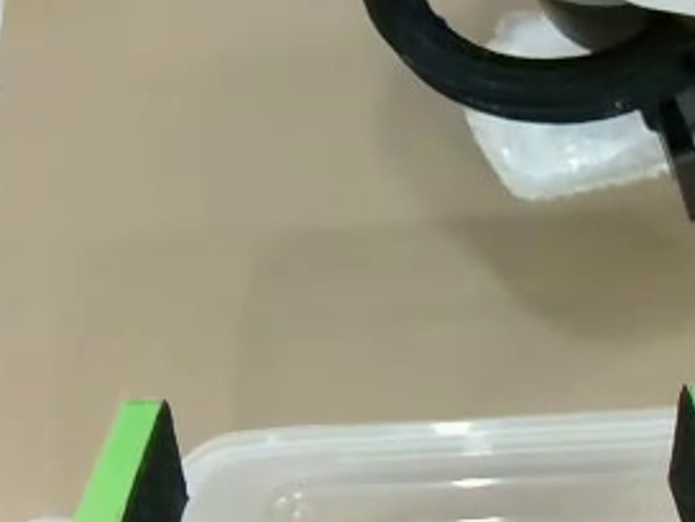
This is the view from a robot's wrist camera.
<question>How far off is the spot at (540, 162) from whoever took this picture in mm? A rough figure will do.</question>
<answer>Approx. 403 millimetres.</answer>
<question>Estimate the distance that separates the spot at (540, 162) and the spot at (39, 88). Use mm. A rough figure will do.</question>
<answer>Approx. 323 millimetres.</answer>
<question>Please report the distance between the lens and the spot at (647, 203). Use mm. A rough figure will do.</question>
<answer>Approx. 466 millimetres.</answer>
